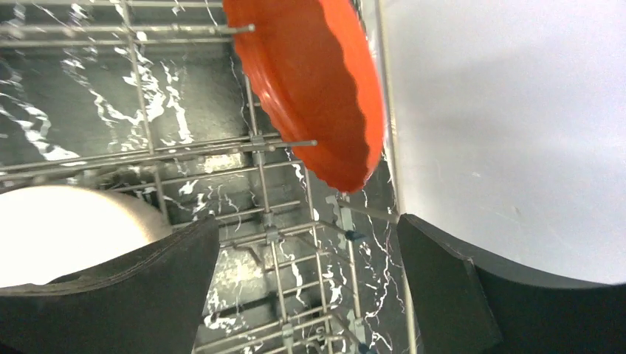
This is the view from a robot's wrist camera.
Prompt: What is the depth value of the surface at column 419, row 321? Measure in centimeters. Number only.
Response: 12.1

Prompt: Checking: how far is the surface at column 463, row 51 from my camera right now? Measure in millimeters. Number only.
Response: 283

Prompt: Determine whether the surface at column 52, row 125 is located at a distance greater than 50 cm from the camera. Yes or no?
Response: No

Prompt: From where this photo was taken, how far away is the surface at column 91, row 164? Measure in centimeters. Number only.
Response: 27.8

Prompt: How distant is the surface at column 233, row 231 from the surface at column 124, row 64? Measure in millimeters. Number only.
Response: 184

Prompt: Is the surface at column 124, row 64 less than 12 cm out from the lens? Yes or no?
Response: No

